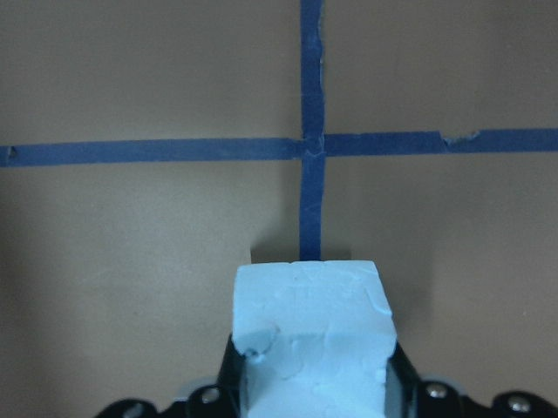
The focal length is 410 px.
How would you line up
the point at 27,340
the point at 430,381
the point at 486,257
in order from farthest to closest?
the point at 27,340 > the point at 486,257 > the point at 430,381

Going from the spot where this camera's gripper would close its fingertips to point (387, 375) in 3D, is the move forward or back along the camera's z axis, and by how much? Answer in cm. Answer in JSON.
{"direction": "back", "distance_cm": 2.7}

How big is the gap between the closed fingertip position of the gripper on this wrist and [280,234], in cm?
5.5

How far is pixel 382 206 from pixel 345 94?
5.2 centimetres

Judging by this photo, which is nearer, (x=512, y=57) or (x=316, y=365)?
(x=316, y=365)

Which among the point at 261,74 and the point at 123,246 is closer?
the point at 261,74

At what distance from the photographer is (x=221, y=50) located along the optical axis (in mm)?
168

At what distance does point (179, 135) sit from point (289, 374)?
0.359 ft

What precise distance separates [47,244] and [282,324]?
135 mm

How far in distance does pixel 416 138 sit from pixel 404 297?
0.076m

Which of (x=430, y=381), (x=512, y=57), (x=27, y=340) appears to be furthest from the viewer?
(x=27, y=340)

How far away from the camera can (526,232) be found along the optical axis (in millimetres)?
182

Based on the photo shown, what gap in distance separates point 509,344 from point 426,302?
0.048 meters

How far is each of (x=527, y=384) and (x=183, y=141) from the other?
208 millimetres

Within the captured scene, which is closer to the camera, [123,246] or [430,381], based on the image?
[430,381]

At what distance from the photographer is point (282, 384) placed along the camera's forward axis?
0.129 metres

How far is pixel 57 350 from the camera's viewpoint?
8.46 inches

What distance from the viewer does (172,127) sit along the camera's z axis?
178 millimetres

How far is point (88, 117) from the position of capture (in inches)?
7.03

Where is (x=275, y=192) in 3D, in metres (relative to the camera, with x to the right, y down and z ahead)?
(-0.003, -0.007, 0.183)

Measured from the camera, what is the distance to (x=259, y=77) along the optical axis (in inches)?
6.68

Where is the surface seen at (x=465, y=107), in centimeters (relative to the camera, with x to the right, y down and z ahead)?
(7.6, -4.2, 16.8)

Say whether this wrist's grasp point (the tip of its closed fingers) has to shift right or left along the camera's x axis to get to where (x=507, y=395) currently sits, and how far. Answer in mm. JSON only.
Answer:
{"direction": "right", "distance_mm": 48}

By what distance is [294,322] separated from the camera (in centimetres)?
12.8

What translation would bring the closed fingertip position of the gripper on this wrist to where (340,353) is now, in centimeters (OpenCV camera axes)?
(0.7, -1.3, -3.4)

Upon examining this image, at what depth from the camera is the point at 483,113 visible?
16.8 cm

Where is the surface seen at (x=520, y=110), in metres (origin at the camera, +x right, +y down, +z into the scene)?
(0.099, -0.041, 0.167)
